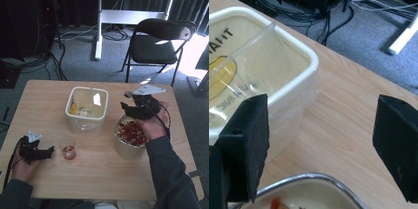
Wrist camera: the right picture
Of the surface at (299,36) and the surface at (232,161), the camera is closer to the surface at (232,161).
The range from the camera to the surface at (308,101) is two hundred seventy-one millimetres.
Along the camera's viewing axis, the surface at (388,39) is one thousand six hundred fifty-eight millimetres out.
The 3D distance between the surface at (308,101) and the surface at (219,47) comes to one hundred fifty-nine millimetres.
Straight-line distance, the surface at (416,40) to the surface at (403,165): one thousand eight hundred twenty-two millimetres.
